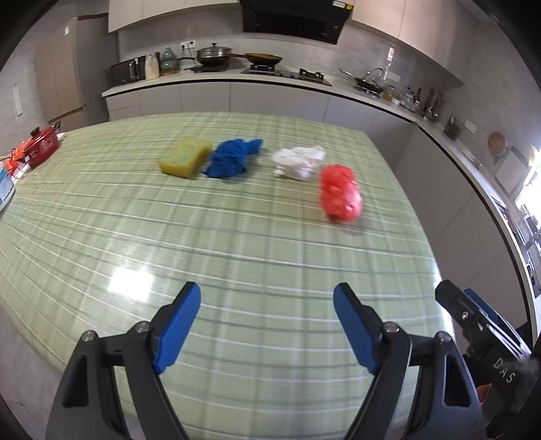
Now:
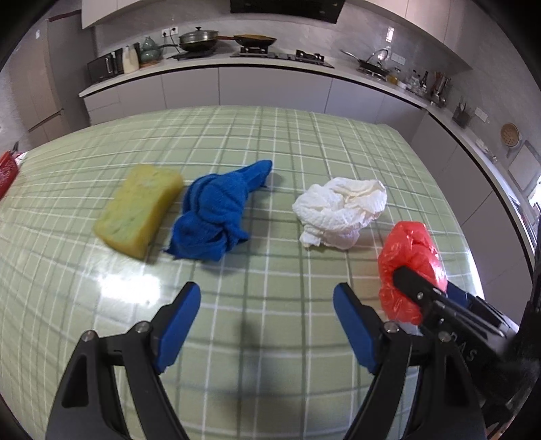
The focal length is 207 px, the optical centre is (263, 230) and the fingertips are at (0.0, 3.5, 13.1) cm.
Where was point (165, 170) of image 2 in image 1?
[204, 140]
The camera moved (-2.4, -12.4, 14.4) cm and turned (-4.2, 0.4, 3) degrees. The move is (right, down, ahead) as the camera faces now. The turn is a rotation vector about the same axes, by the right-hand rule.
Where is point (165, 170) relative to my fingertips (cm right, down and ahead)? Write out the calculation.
Same point in image 1: (204, 140)
Lens distortion: too large to triangulate
Estimated depth: about 19.6 cm
Right of the camera: about -10.4 cm
Down from the camera: about -6.4 cm
From the fingertips = (right, down, depth) - fingertips = (-10.4, -6.4, 19.6) - (0.0, 3.5, 13.1) = (-10.4, -9.9, 6.5) cm
Would closing now pinch that exact spot? no
